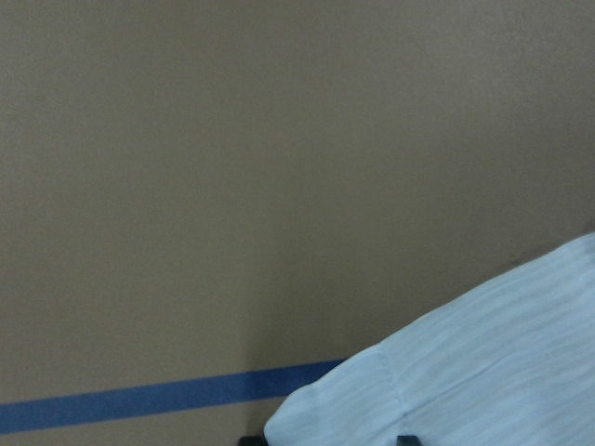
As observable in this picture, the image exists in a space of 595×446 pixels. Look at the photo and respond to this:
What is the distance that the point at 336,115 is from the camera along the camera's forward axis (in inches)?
6.59

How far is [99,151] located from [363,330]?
118mm

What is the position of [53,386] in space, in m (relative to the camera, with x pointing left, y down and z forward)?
(0.085, 0.056, 0.150)

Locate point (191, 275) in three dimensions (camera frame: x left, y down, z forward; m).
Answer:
(0.039, 0.018, 0.157)

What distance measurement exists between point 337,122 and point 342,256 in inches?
2.05

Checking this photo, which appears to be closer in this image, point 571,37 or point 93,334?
point 93,334

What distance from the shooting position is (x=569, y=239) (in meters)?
0.165

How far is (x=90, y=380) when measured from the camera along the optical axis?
0.494ft

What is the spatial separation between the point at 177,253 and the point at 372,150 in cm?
8.3

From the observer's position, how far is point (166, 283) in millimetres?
156

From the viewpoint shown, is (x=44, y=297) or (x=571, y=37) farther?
(x=571, y=37)

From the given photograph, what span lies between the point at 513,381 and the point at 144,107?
0.170 m

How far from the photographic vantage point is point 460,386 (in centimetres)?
15.4

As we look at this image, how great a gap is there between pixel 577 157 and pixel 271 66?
0.126m

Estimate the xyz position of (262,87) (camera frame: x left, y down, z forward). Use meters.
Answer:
(0.014, -0.053, 0.167)

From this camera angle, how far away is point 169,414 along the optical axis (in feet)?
0.494

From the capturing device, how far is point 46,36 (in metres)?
0.166

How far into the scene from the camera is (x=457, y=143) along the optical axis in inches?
6.62

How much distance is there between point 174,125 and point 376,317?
0.342 ft

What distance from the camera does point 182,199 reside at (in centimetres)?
16.0
